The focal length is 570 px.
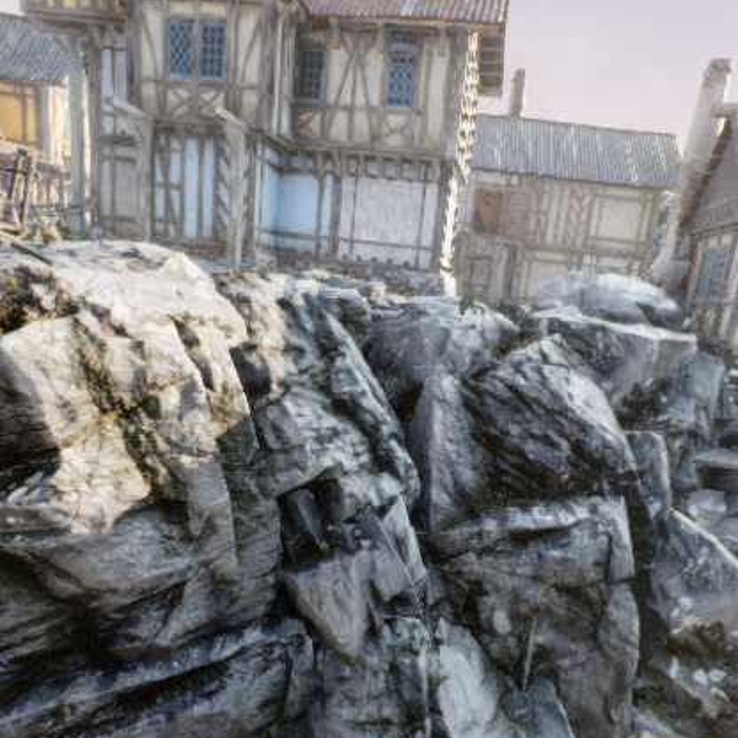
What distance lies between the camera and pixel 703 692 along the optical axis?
10980mm

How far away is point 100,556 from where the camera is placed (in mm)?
6206

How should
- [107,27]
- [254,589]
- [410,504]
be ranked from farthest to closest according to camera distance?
1. [107,27]
2. [410,504]
3. [254,589]

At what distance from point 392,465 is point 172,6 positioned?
1367cm

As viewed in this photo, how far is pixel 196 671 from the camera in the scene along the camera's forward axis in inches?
270

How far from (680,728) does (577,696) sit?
12.1 ft

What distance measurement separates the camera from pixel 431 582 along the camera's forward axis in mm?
8888

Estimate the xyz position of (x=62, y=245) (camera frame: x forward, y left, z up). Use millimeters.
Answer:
(7204, 3528, 1395)

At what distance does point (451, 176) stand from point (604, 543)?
1120cm

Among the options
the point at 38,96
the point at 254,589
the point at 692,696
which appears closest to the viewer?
the point at 254,589

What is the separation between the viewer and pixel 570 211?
2500 centimetres

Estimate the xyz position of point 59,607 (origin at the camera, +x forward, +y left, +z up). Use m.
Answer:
(6.37, 3.35, -2.64)

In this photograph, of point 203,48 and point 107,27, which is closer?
point 203,48

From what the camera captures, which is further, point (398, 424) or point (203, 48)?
point (203, 48)

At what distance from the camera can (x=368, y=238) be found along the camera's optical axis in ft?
55.6

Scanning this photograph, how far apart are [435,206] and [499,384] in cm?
760

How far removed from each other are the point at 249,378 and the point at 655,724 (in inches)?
419

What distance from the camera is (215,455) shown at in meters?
6.88

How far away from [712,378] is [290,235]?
12.6 metres

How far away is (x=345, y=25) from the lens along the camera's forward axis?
15.8 m

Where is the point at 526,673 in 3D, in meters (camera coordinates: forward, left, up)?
(9.08, -2.70, -5.23)

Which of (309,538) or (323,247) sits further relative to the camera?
(323,247)

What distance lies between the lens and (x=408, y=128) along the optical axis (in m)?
15.7
